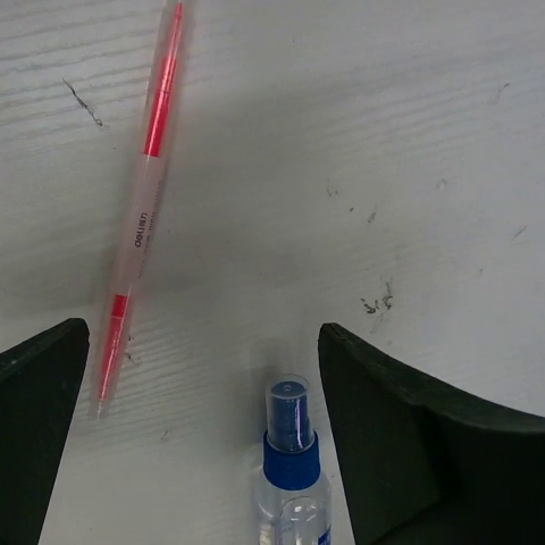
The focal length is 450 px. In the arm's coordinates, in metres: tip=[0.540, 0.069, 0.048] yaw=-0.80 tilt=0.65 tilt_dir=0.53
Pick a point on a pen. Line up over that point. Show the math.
Pen: at (143, 217)
Going straight down, the gripper lands at: (192, 308)
Gap right in the picture ~ -0.018 m
Gap up in the picture ~ 0.036 m
Picture right, in the arm's axes = (cos(yaw), sin(yaw)) = (cos(-0.80), sin(-0.80)) = (0.697, -0.717)
Picture up, in the arm's axes = (-sin(yaw), cos(yaw)) = (0.717, 0.697)
Move = gap right * picture right + gap up * picture up = -0.018 * (0.697, -0.717) + 0.036 * (0.717, 0.697) = (0.013, 0.038) m
New position = tip + move = (0.540, 0.069) + (0.013, 0.038) = (0.553, 0.107) m
Distance to move = sqrt(0.013**2 + 0.038**2) = 0.040 m
Lined up before the move (within 0.02 m)? 0.040 >= 0.02, so no
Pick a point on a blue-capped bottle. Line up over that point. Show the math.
Blue-capped bottle: at (292, 478)
Going straight down, the gripper lands at: (192, 308)
Gap right in the picture ~ 0.036 m
Gap up in the picture ~ -0.065 m
Picture right, in the arm's axes = (cos(yaw), sin(yaw)) = (cos(-0.80), sin(-0.80)) = (0.697, -0.717)
Picture up, in the arm's axes = (-sin(yaw), cos(yaw)) = (0.717, 0.697)
Move = gap right * picture right + gap up * picture up = 0.036 * (0.697, -0.717) + (-0.065) * (0.717, 0.697) = (-0.022, -0.071) m
New position = tip + move = (0.540, 0.069) + (-0.022, -0.071) = (0.518, -0.002) m
Distance to move = sqrt((-0.022)**2 + (-0.071)**2) = 0.074 m
Lined up before the move (within 0.02 m)? 0.074 >= 0.02, so no
